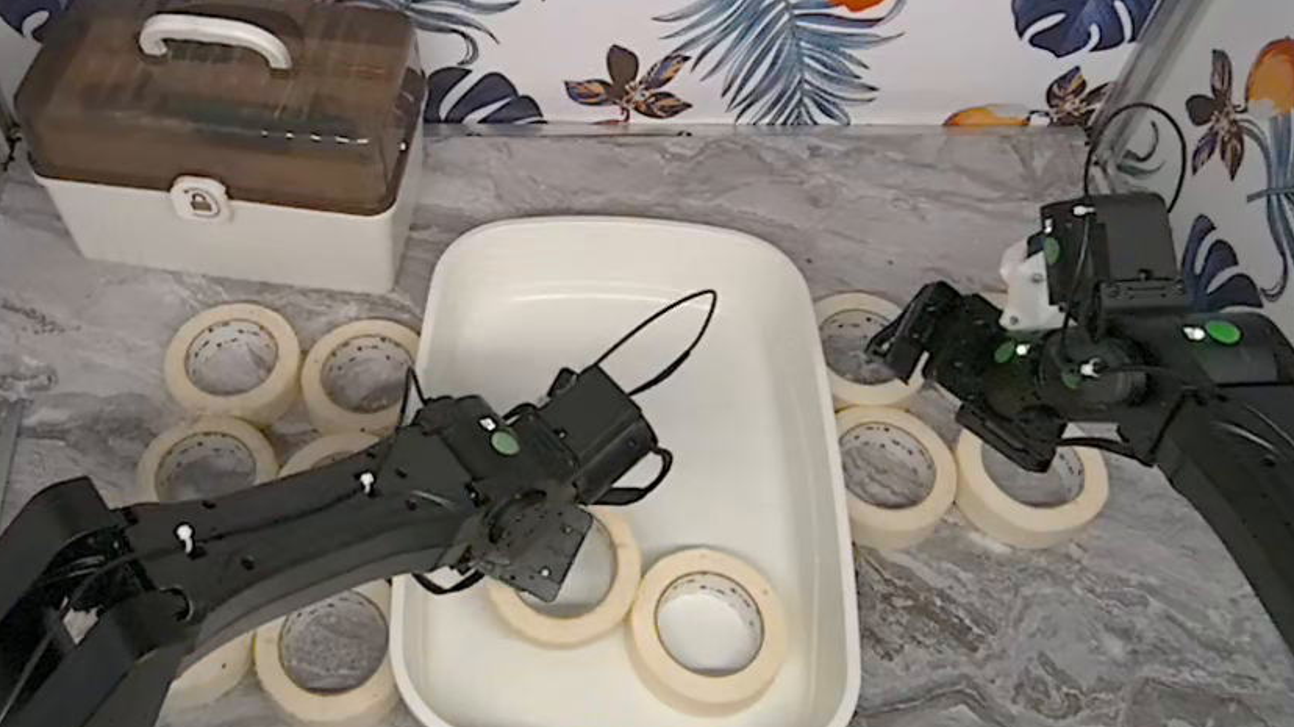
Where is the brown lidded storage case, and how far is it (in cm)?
(186, 132), 99.6 cm
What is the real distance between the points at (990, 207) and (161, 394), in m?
0.822
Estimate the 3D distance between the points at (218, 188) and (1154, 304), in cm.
69.0
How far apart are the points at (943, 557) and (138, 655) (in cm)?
71.1
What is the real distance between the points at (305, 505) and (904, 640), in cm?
57.5
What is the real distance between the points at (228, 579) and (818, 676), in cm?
53.3
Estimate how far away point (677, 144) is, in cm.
123.2
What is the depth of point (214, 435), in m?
0.967
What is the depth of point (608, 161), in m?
1.215
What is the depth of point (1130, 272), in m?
0.630
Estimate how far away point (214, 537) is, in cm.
49.8
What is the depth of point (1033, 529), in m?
0.924
